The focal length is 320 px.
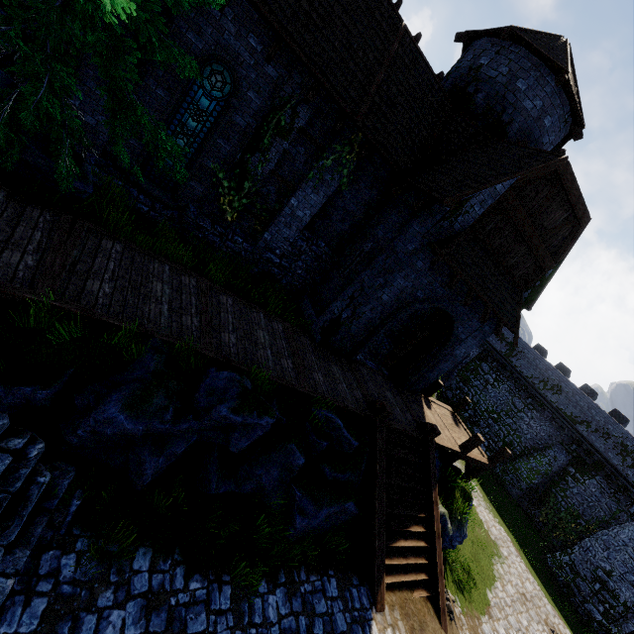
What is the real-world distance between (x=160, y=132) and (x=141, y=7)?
2025 millimetres

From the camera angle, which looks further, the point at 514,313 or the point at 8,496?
the point at 514,313

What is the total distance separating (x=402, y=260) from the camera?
9.70 meters

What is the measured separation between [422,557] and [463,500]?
369 cm

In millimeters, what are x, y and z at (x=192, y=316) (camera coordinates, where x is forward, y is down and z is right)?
(7223, -11, -2833)

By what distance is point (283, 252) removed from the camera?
11648 millimetres

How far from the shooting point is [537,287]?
1211 centimetres

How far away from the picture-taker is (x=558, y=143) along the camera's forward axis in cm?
1348

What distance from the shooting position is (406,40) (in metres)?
10.1

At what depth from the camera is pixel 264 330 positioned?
29.7 ft

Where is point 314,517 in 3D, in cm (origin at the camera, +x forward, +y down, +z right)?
(696, 440, -5)

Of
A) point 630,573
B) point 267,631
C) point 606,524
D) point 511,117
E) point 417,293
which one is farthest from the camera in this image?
point 606,524

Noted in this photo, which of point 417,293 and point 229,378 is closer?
point 229,378

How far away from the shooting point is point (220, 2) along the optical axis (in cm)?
584

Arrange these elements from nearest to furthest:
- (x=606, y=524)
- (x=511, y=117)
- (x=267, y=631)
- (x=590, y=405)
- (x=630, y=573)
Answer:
(x=267, y=631) → (x=511, y=117) → (x=630, y=573) → (x=606, y=524) → (x=590, y=405)

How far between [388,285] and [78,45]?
8764 mm

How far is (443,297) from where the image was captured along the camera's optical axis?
1120 centimetres

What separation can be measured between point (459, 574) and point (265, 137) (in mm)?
18965

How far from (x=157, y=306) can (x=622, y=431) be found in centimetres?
3423

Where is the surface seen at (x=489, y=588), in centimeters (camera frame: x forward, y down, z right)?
(1484, 1273, 809)

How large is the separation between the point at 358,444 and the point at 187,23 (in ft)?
36.7

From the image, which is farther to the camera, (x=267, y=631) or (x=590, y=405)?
(x=590, y=405)

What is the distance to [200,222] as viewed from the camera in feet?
33.6
